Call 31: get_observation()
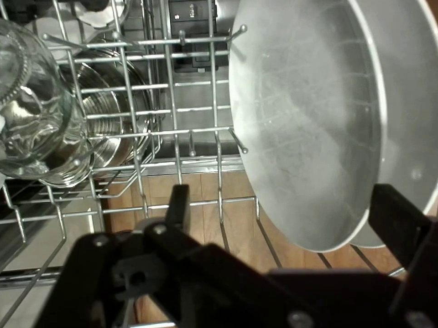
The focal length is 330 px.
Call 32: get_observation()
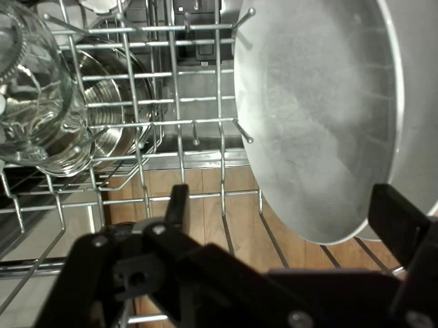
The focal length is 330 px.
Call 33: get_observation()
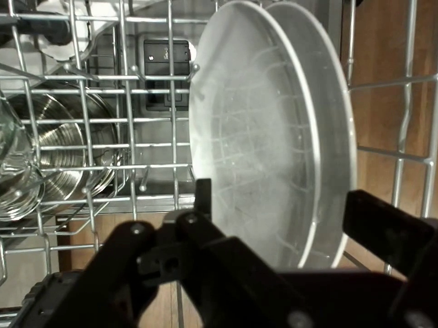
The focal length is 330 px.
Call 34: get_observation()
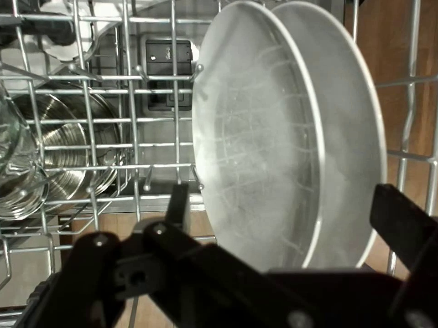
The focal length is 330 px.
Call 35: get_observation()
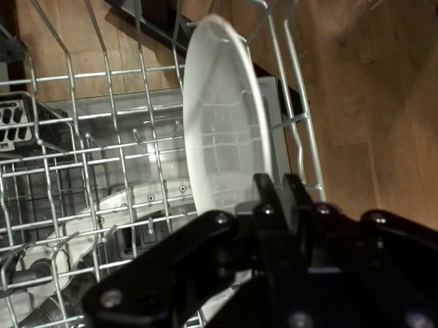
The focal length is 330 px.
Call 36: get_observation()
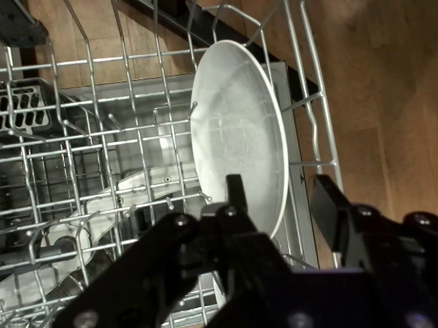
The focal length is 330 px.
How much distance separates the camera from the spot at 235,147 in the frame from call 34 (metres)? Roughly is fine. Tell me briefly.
Approximately 0.27 m.
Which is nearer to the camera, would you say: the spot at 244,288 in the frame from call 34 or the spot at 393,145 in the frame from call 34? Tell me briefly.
the spot at 244,288 in the frame from call 34
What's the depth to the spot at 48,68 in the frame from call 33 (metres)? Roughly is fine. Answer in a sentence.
I'd say 0.33 m.
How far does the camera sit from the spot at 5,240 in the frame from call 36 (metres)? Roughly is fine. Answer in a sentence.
It's roughly 0.39 m from the lens.
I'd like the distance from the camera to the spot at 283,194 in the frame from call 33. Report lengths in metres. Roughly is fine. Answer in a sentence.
It's roughly 0.20 m from the lens.
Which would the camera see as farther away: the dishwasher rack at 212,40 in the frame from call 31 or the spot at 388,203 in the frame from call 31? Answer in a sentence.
The dishwasher rack at 212,40 in the frame from call 31 is further away.
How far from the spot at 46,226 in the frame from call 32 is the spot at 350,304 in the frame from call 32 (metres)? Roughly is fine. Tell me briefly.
Roughly 0.58 m.
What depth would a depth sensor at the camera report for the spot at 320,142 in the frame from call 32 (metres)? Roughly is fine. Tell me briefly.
Depth: 0.22 m.
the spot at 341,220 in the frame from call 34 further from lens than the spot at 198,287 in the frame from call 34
Yes
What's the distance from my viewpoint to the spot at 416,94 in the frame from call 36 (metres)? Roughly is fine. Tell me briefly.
1.14 m, roughly.
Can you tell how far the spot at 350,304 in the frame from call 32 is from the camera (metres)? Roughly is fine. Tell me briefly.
Roughly 0.08 m.
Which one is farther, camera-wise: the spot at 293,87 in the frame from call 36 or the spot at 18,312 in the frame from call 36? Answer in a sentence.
The spot at 293,87 in the frame from call 36 lies farther out.
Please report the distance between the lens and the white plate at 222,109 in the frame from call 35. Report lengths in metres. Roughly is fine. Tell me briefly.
0.27 m or so.
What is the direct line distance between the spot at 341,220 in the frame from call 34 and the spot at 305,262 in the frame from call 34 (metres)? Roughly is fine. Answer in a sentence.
It comes to 0.03 m.
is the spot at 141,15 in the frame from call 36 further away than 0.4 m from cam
Yes
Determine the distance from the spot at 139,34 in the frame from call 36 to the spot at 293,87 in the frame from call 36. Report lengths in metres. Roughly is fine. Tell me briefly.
About 0.49 m.
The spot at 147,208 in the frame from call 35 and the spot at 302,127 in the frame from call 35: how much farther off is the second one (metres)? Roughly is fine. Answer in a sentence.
The spot at 302,127 in the frame from call 35 is 0.65 m farther back.
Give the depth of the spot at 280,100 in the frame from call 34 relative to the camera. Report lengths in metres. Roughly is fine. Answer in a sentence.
It's 0.19 m away.
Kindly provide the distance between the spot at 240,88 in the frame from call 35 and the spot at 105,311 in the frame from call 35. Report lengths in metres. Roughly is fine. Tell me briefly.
approx 0.18 m
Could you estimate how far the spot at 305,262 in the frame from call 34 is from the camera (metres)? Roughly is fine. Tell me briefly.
Approximately 0.17 m.
